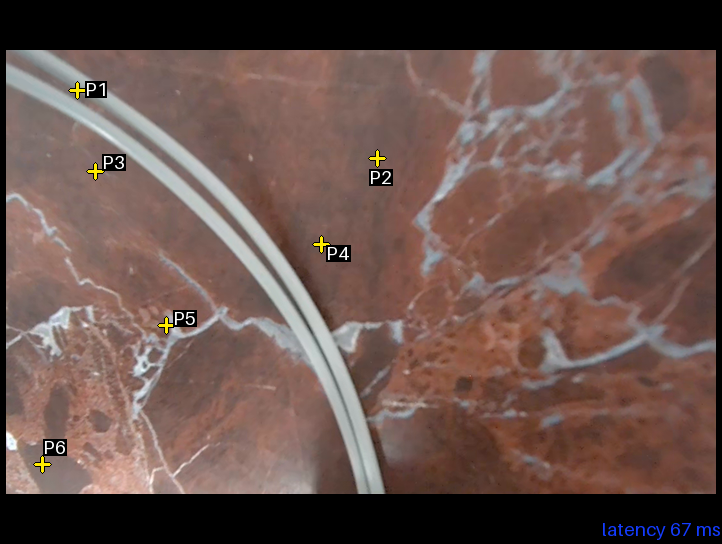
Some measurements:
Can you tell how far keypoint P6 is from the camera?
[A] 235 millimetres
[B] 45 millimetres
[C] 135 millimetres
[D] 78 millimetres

C

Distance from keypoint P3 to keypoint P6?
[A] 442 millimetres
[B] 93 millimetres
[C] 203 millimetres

B

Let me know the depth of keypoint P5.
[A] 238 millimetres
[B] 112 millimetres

B

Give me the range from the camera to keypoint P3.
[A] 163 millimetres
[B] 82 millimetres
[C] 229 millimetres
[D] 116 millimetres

D

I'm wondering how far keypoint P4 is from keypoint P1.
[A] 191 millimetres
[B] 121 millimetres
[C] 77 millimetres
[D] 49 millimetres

C

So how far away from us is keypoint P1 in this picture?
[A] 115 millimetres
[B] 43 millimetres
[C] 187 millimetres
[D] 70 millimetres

A

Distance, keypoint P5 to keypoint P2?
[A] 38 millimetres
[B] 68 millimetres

B

